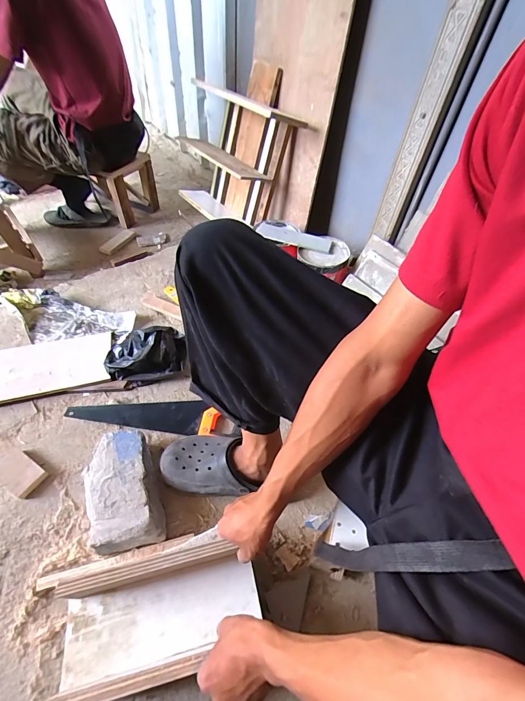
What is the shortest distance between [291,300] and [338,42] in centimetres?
89.4

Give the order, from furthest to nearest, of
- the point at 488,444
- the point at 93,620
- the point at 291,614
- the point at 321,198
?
the point at 321,198 > the point at 291,614 > the point at 93,620 > the point at 488,444

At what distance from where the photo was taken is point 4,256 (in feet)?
3.202

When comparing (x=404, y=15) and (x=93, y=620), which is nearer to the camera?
(x=93, y=620)

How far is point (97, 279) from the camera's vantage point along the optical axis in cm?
106.3

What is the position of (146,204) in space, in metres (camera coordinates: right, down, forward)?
(-0.497, -0.625, 1.419)

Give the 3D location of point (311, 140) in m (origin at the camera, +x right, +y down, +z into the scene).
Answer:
(0.146, -0.627, 0.989)

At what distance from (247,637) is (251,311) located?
1.223 ft

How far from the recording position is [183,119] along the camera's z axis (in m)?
2.022

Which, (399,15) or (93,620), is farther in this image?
(399,15)

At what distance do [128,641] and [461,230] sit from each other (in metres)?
0.640

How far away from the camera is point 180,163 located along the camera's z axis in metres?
1.832

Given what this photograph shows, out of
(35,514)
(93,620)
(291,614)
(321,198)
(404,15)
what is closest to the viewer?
(93,620)

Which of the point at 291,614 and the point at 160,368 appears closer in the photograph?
the point at 291,614

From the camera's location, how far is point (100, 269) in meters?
1.109

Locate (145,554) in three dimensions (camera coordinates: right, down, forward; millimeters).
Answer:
(-209, 362, 588)

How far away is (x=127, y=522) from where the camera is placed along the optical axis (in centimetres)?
57.2

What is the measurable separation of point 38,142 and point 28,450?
89.9 centimetres

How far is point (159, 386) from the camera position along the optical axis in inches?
32.76

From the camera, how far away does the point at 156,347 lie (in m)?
0.806

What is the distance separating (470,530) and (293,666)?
20.9 centimetres

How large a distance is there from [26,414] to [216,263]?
2.223 feet

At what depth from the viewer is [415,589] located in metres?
0.314
